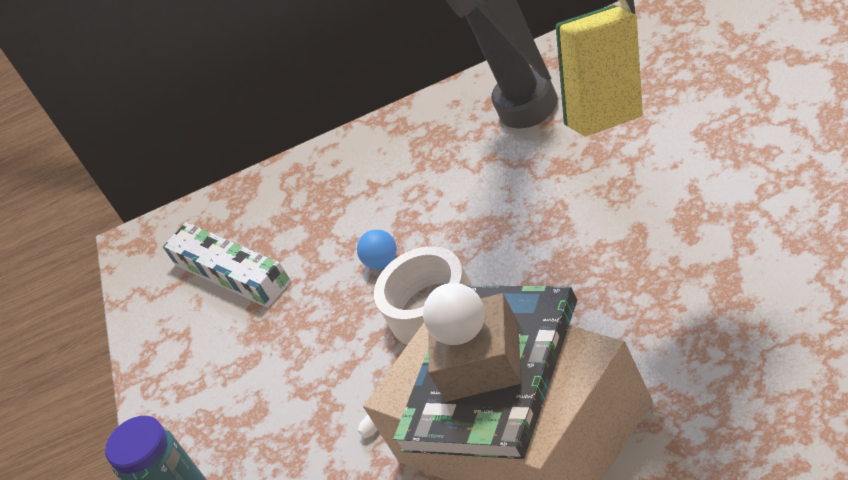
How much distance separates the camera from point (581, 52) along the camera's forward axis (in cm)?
173.2

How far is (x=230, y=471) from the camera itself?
1.988m

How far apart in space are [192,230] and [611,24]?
67.9 cm

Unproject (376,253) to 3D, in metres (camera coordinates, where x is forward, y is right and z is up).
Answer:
(2.078, -0.052, -0.015)

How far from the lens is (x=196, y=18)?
2.357 m

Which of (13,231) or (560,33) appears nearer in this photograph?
(560,33)

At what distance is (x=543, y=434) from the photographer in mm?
1739

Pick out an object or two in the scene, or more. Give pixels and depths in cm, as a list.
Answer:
- jar (148, 452): 183.8 cm
- box (479, 355): 174.1 cm

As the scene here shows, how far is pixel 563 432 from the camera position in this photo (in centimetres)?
173.2

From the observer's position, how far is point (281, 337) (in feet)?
6.873

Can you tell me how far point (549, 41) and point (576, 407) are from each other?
650 millimetres

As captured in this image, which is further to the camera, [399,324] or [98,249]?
[98,249]

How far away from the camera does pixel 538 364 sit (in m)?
1.770

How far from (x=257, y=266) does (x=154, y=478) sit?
0.356 m

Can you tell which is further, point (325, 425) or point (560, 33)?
point (325, 425)

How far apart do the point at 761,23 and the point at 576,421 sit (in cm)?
62.5

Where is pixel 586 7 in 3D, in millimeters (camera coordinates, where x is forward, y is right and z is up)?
(2469, 211, 302)

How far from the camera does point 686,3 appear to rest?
222.0 cm
